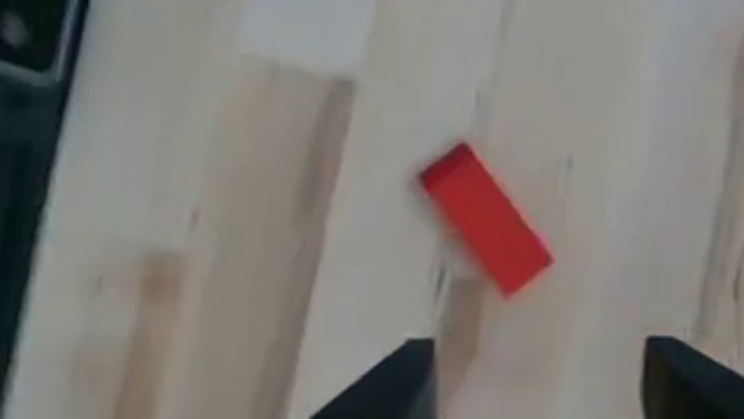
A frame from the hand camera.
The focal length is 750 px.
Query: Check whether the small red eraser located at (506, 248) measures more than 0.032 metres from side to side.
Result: no
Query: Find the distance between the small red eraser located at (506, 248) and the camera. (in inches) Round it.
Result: I'd estimate 10 inches.
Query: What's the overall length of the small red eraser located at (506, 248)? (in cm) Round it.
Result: It's about 5 centimetres long.
